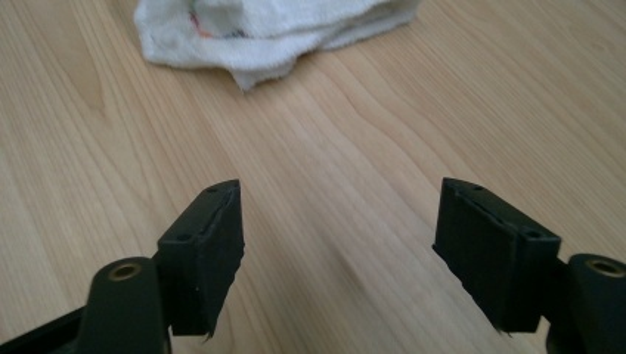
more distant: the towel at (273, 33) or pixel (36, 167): The towel at (273, 33)
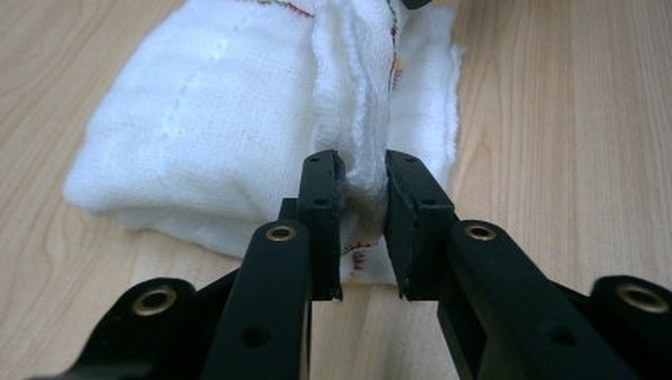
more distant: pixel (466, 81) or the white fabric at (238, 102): Pixel (466, 81)
